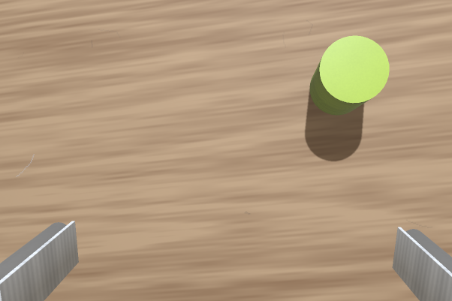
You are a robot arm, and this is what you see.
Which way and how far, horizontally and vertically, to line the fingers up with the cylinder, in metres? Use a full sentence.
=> The end effector points straight at the cylinder after shifting 0.054 m right and 0.055 m up.
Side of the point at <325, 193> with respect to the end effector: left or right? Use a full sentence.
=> With the gripper as reference, the point at <325, 193> sits to the right.
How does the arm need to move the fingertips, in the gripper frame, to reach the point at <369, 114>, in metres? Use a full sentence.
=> Relative to the gripper's fingertips, the point at <369, 114> is positioned 0.079 m right, 0.033 m up and 0.097 m forward.
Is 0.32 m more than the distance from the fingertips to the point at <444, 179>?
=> yes
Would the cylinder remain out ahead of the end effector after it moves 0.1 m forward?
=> no
